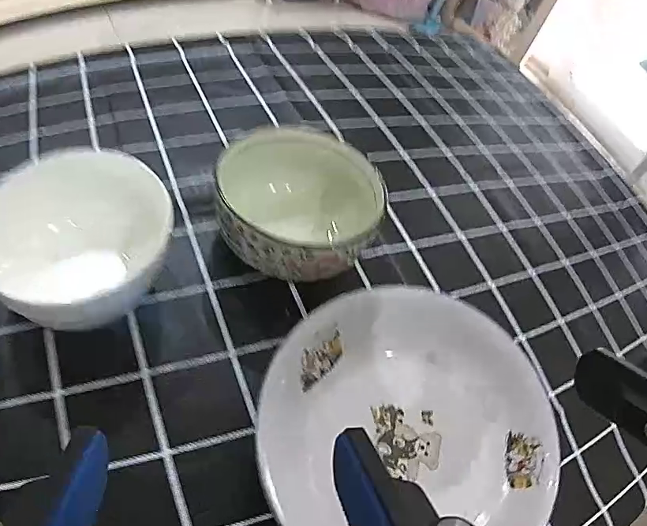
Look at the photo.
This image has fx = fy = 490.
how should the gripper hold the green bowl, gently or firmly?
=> gently
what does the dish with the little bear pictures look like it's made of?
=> it looks like glazed ceramic.
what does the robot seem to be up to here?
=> it seems to be reaching for the dishes on the table to pick up or move one.
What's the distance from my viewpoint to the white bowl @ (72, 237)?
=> 10.5 in.
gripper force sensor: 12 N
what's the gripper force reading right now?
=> 12 newtons
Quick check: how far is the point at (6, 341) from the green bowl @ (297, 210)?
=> 8.2 in.
